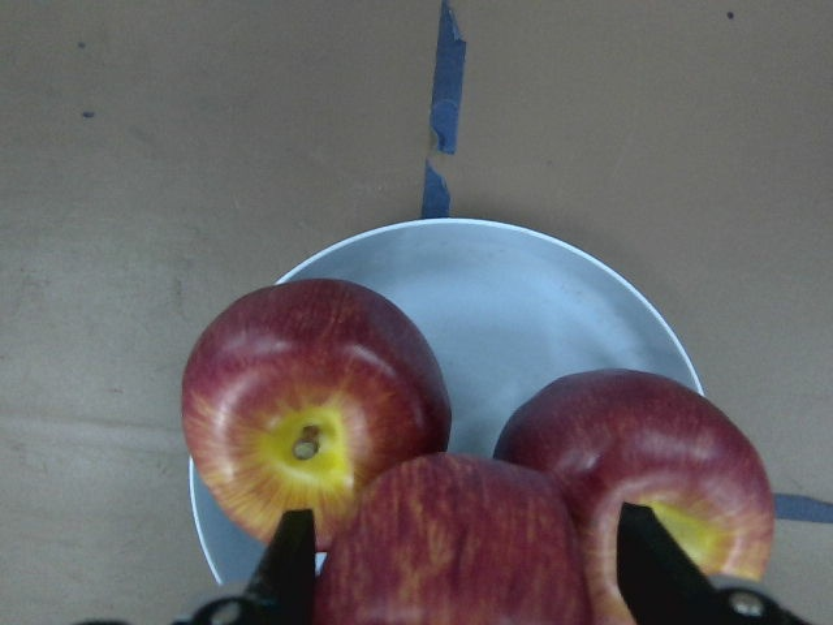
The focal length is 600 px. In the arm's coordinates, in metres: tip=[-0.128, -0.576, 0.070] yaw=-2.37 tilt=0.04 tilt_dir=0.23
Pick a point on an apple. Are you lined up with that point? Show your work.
Apple: pixel (448, 541)
Spot straight below the gripper: (458, 458)
Gap right in the image ≈ -0.004 m
Gap up in the image ≈ 0.018 m (measured in the arm's xy plane; from this camera angle, the point appears below the landing spot)
Image right, in the arm's axes = (cos(yaw), sin(yaw)) = (cos(-2.37), sin(-2.37)) = (-0.717, -0.697)
Image up, in the arm's axes = (-sin(yaw), cos(yaw)) = (0.697, -0.717)
Move = gap right × image right + gap up × image up = -0.004 × (-0.717, -0.697) + 0.018 × (0.697, -0.717) = (0.015, -0.010) m
New position = tip + move = (-0.128, -0.576) + (0.015, -0.010) = (-0.113, -0.586) m
Length of the move = √(0.015² + (-0.010)²) = 0.018 m
Lined up (within 0.02 m)? 0.018 < 0.02, so yes
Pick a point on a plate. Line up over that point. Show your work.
Plate: pixel (521, 293)
Spot straight below the gripper: (458, 458)
Gap right in the image ≈ 0.022 m
Gap up in the image ≈ 0.062 m
Image right, in the arm's axes = (cos(yaw), sin(yaw)) = (cos(-2.37), sin(-2.37)) = (-0.717, -0.697)
Image up, in the arm's axes = (-sin(yaw), cos(yaw)) = (0.697, -0.717)
Move = gap right × image right + gap up × image up = 0.022 × (-0.717, -0.697) + 0.062 × (0.697, -0.717) = (0.027, -0.060) m
New position = tip + move = (-0.128, -0.576) + (0.027, -0.060) = (-0.101, -0.636) m
Length of the move = √(0.027² + (-0.060)²) = 0.066 m
Lined up already (within 0.02 m)? 0.066 ≥ 0.02, so no
